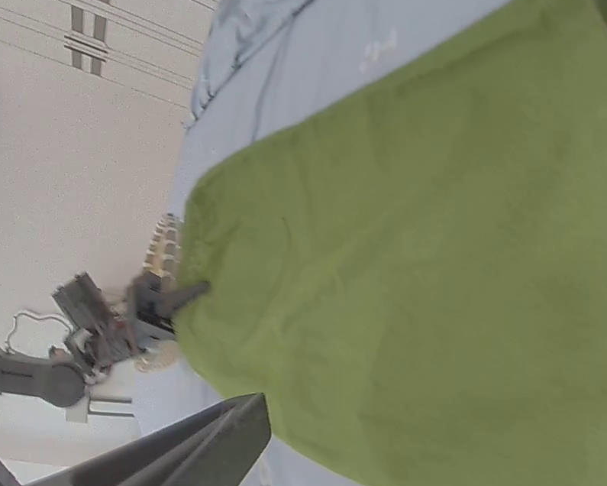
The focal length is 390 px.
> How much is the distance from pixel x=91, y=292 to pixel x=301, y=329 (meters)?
About 0.325 m apart.
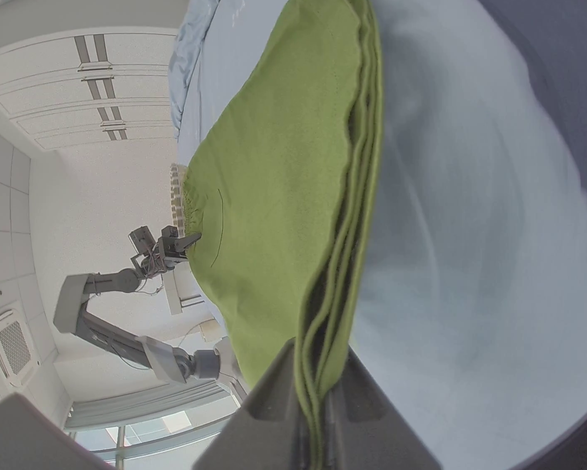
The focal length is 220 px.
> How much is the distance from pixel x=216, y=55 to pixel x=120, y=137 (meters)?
About 2.327 m apart.
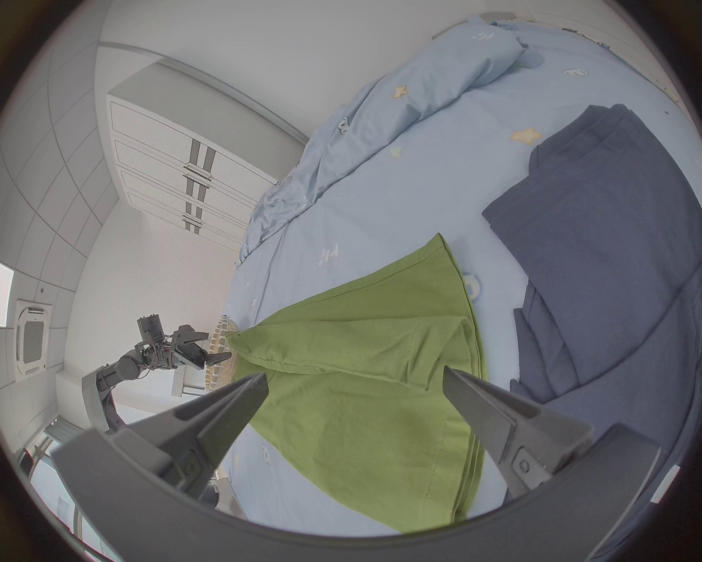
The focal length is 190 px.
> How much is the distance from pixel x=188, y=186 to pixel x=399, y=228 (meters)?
About 1.832 m apart.
